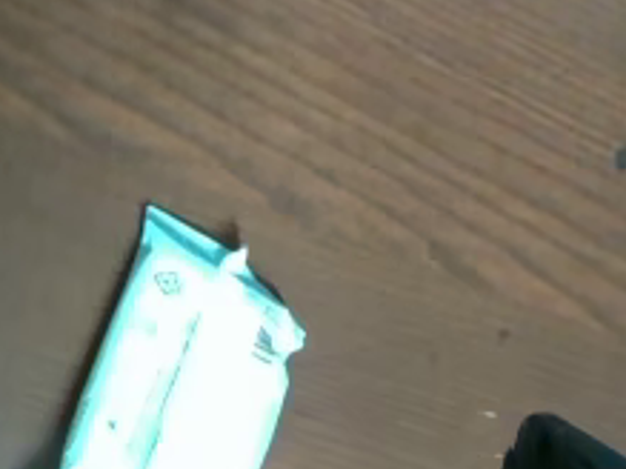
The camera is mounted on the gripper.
In this image, is the point at (613, 170) over 20 cm away from the camera? True or false? -> true
What's the z-distance of the point at (438, 255) from the camera? No need to be exact. -> From where the picture was taken, the point at (438, 255) is about 43 cm away.
Of the point at (467, 35) and the point at (210, 47), which sits deeper in the scene? -> Checking the point at (467, 35) against the point at (210, 47), the farther from the camera turns out to be the point at (467, 35).
How much farther into the scene does the point at (281, 467) lie than the point at (7, 456)? No need to be exact. -> Relative to the camera, the point at (281, 467) is deeper than the point at (7, 456) by 6 cm.
depth from camera for the point at (458, 313)
No need to be exact. -> The range from the camera to the point at (458, 313) is 44 cm.
How far are the point at (210, 47) and the point at (7, 456) from each other? No need to be exact. -> The estimated distance from the point at (7, 456) to the point at (210, 47) is 18 cm.
